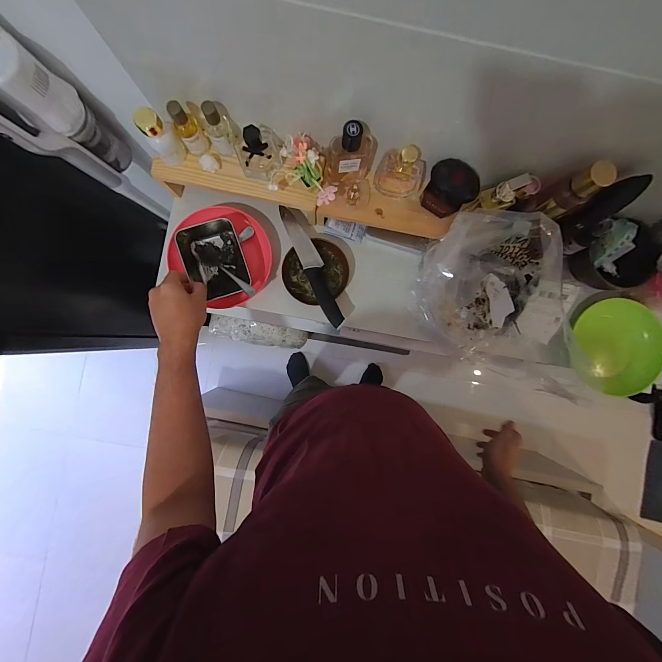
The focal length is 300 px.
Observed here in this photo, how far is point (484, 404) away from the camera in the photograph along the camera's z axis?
167.7 centimetres

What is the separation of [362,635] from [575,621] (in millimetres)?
146

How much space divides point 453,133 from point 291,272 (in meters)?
0.35

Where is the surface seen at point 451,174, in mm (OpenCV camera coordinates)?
(192, -250, 477)

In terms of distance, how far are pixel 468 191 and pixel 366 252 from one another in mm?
243

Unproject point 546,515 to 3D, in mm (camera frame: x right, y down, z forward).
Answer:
(663, 567, 915)

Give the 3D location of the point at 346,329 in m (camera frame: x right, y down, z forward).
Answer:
(0.034, -0.004, 0.650)

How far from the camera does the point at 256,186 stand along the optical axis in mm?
541

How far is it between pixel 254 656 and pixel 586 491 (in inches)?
57.93

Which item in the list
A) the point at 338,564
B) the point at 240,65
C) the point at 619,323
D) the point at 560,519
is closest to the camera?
the point at 338,564

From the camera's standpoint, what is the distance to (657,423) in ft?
4.72

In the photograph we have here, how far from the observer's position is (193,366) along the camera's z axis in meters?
0.46

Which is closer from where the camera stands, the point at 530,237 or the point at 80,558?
the point at 530,237

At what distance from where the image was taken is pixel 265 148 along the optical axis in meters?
0.48

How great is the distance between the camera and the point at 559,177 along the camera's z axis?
461mm

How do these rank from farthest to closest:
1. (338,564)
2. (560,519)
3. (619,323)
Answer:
(560,519), (619,323), (338,564)

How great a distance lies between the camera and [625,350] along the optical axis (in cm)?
64.9

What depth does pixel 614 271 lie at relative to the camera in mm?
572

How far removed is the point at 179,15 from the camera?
390 mm

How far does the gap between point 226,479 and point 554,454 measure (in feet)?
5.24

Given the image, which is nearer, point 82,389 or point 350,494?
point 350,494

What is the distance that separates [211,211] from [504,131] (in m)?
0.50
